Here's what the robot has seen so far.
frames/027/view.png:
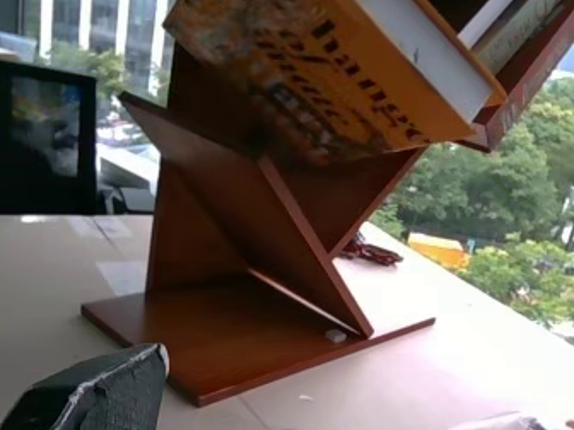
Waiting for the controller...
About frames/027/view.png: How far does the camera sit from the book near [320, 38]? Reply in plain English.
I'd say 14.1 in.

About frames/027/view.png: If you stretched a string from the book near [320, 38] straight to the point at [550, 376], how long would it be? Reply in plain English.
15.0 in

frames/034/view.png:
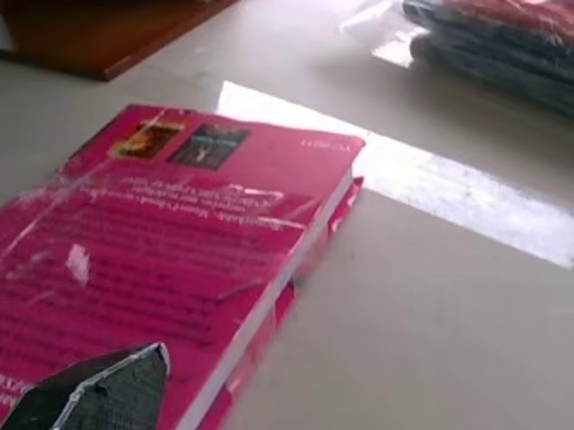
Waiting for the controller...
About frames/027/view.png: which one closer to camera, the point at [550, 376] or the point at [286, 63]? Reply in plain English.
Looks like the point at [286, 63].

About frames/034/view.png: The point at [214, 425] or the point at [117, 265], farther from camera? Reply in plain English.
The more distant is the point at [117, 265].

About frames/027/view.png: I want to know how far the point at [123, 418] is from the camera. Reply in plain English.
Approximately 3.4 in.

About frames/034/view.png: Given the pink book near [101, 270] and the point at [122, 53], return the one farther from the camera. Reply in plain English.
The more distant is the point at [122, 53].

